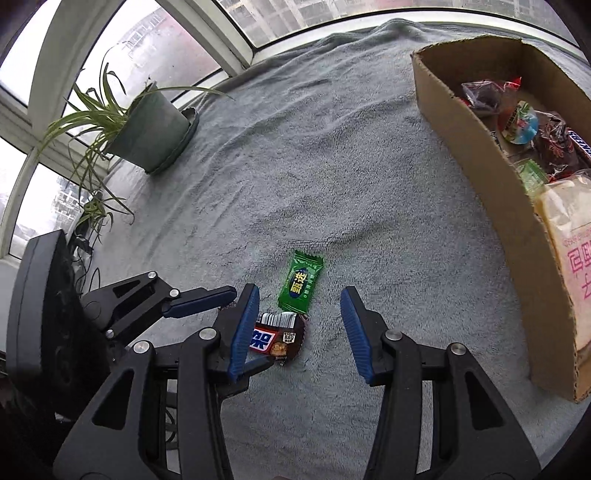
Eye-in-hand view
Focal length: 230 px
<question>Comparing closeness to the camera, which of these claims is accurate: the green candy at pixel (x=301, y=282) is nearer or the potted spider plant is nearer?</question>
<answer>the green candy is nearer</answer>
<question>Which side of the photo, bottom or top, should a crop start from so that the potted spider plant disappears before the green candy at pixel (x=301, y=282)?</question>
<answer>top</answer>
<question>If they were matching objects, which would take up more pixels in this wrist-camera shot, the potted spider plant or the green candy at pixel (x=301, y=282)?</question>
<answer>the green candy</answer>
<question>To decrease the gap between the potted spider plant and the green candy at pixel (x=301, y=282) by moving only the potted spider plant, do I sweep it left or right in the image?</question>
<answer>right</answer>
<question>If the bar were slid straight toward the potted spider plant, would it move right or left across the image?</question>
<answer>left</answer>
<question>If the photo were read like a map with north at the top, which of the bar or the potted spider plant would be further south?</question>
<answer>the bar</answer>
